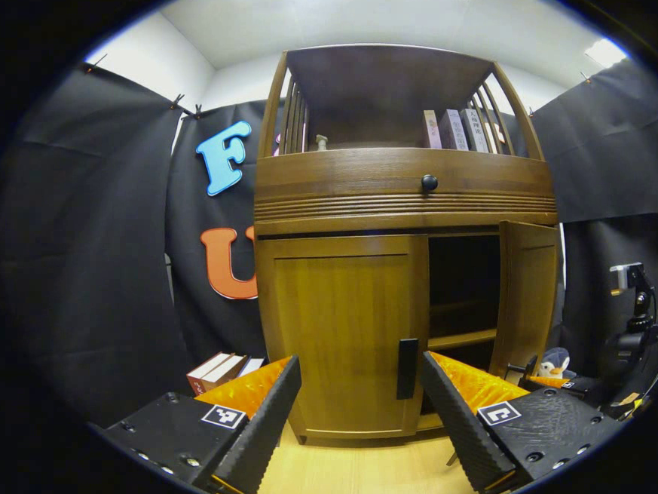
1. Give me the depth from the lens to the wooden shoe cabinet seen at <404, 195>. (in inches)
13.7 inches.
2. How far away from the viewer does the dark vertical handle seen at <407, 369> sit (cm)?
34.1 centimeters.
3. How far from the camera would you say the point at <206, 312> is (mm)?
828 millimeters.
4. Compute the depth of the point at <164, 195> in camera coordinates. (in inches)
28.4 inches.
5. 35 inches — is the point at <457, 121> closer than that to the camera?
Yes.
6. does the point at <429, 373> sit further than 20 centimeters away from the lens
No.
